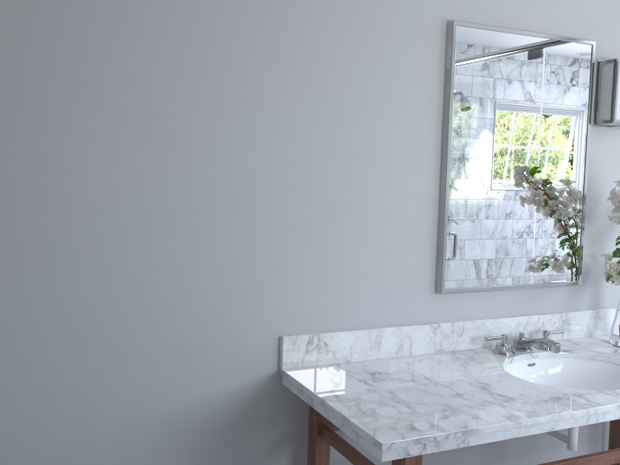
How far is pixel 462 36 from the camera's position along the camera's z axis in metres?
2.33

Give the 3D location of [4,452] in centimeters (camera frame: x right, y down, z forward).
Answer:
(-86, 62, 184)

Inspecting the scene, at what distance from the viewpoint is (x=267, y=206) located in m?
2.10

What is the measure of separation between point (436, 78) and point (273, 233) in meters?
0.82

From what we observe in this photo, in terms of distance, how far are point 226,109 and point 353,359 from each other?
3.12ft

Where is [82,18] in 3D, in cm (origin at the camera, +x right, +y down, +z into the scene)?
(-64, -60, 181)

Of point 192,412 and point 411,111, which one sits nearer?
point 192,412

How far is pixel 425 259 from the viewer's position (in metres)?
2.39

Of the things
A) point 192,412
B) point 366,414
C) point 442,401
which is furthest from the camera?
point 192,412

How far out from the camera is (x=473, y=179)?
2416 mm

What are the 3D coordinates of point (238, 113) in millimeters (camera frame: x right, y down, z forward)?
(-223, -372, 2032)

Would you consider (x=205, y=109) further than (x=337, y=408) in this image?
Yes

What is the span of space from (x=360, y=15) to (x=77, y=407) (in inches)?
60.0

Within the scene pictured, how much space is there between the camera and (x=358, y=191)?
224 centimetres

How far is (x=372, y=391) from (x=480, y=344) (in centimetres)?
70

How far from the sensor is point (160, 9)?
1898mm

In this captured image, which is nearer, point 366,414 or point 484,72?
point 366,414

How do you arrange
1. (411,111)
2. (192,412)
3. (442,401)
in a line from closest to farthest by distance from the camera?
(442,401) < (192,412) < (411,111)

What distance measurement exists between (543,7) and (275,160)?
1255 mm

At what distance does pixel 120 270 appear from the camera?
1926 mm

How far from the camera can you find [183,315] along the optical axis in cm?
202

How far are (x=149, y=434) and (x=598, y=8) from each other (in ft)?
7.62

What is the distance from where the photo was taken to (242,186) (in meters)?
2.06
